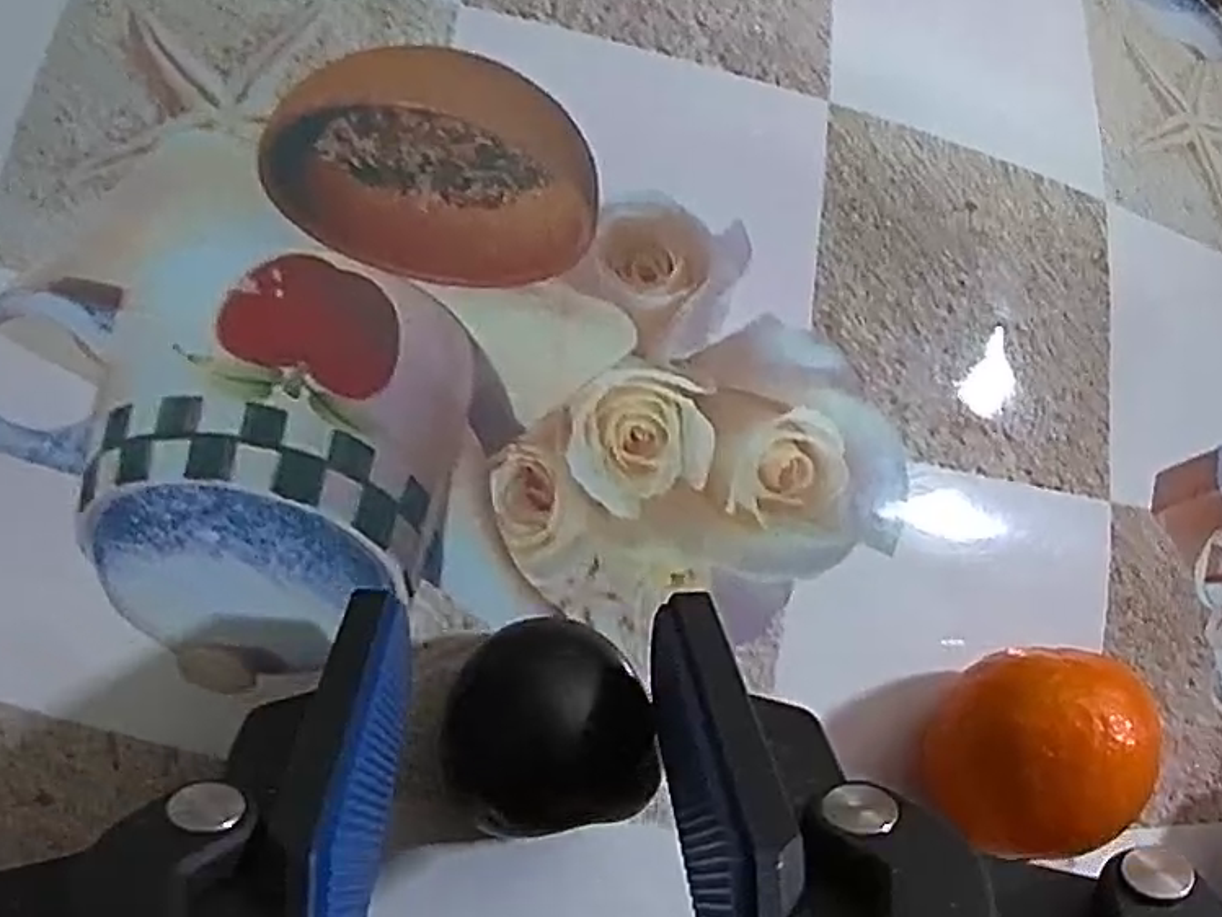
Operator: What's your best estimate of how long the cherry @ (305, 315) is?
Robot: 27 mm
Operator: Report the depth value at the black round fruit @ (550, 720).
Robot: 112 mm
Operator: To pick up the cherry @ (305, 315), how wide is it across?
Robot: 16 mm
